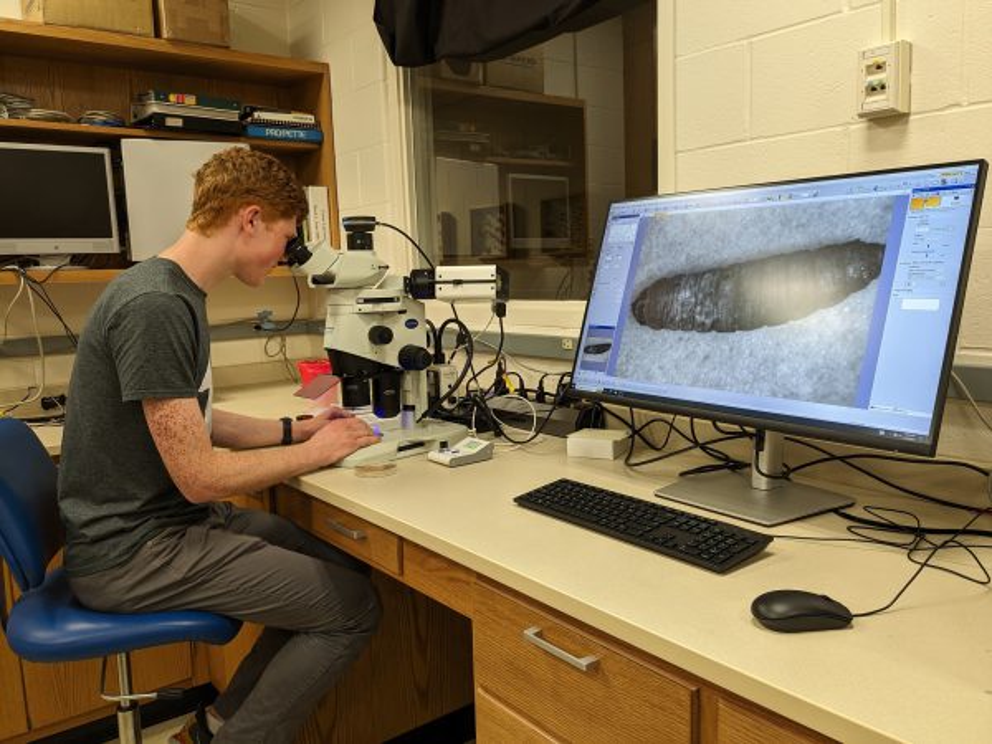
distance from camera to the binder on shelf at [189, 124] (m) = 2.94
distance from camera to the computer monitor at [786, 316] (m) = 1.60
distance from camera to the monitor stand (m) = 1.72
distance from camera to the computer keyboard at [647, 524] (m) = 1.54
